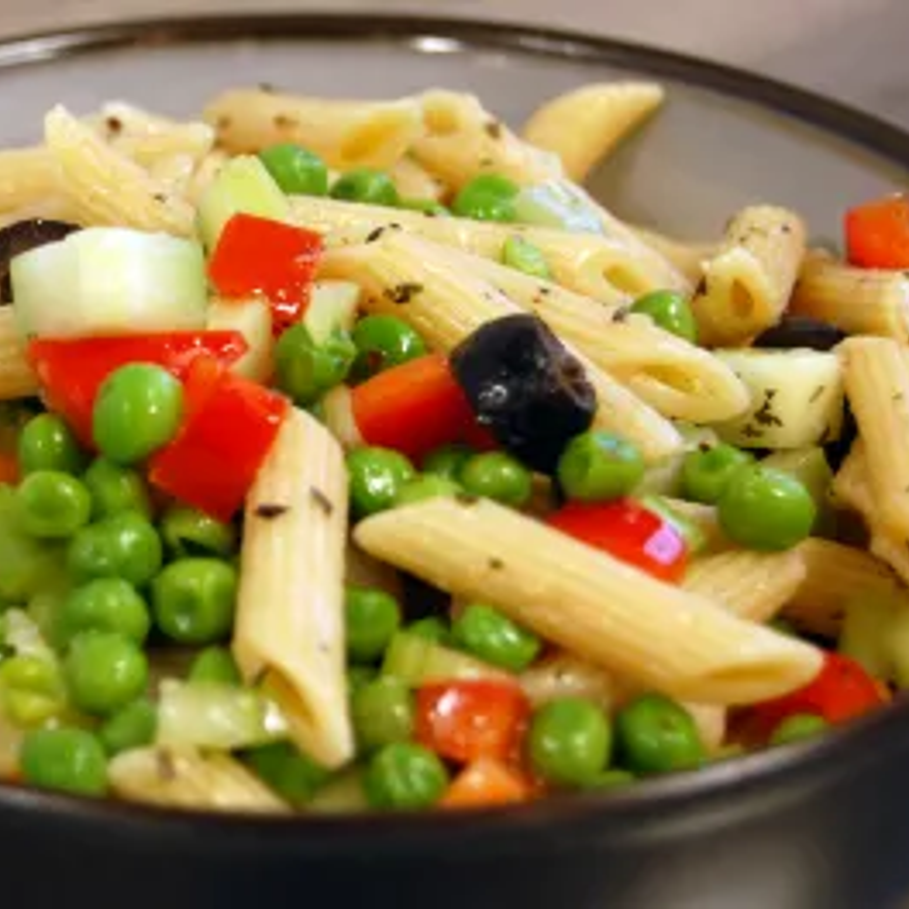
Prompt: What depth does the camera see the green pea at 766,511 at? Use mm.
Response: The green pea at 766,511 sits about 286 mm away.

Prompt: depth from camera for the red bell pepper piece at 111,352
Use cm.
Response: The red bell pepper piece at 111,352 sits about 29.1 cm away.

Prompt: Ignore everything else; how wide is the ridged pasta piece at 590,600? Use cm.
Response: roughly 0.9 cm

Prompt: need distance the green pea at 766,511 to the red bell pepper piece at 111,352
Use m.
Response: Close to 0.066 m.

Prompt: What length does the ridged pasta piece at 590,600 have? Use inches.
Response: 1.7 in end to end.

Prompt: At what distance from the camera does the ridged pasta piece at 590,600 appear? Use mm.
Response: Looks like 274 mm.

